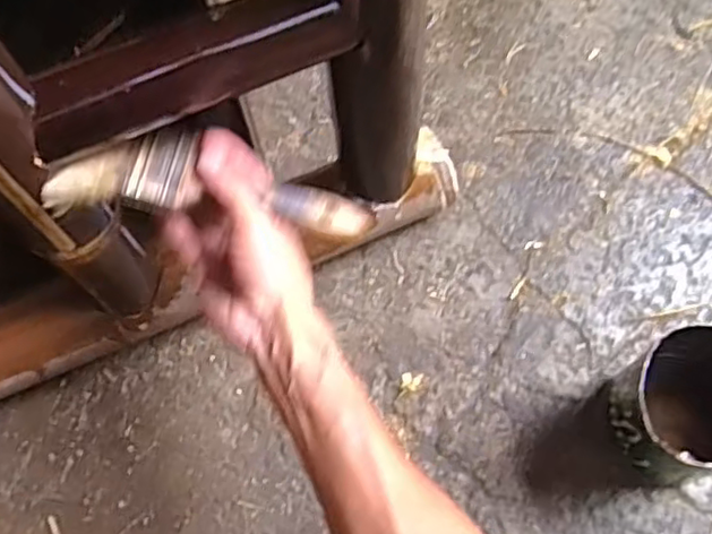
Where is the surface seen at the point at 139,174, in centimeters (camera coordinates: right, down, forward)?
(-13.4, -5.7, 44.0)

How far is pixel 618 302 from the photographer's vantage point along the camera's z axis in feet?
2.082

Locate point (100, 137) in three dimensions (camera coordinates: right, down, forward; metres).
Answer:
(-0.152, -0.077, 0.423)

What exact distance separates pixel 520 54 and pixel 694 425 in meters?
0.431

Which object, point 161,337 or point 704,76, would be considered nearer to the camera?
point 161,337

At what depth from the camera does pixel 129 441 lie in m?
0.619

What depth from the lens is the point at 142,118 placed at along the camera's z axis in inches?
16.95

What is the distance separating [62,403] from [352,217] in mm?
337

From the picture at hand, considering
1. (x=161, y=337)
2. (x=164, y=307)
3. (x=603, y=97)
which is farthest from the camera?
(x=603, y=97)

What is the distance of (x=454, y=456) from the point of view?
597 millimetres

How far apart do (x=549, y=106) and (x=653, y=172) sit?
0.121 m

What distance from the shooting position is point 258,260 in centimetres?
43.7

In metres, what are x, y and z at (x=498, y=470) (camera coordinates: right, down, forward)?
(0.118, 0.169, 0.590)

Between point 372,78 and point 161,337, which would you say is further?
point 161,337

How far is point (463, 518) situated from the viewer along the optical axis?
0.369m

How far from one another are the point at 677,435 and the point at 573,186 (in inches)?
11.01

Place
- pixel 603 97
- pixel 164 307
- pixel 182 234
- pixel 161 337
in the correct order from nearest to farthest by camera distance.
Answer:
pixel 182 234 < pixel 164 307 < pixel 161 337 < pixel 603 97

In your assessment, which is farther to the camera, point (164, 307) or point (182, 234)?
point (164, 307)

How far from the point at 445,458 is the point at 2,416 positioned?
1.295 feet

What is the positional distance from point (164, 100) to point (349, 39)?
12.0 centimetres

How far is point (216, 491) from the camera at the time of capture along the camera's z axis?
1.963ft

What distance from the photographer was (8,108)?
0.374 m

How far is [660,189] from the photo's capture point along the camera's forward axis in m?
0.675
